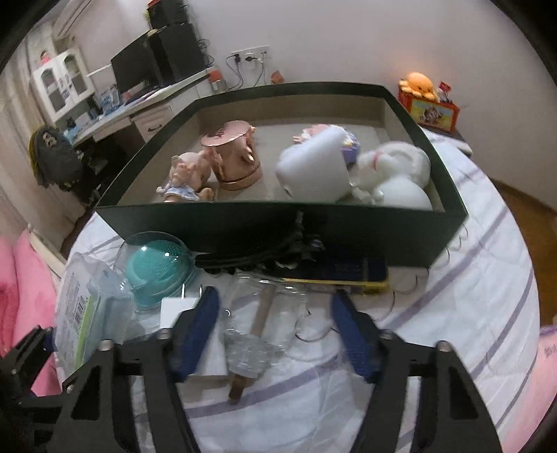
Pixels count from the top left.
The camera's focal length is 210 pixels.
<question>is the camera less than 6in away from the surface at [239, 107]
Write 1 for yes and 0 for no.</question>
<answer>0</answer>
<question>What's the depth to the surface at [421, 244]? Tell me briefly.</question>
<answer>The distance from the camera to the surface at [421, 244] is 102mm.</answer>
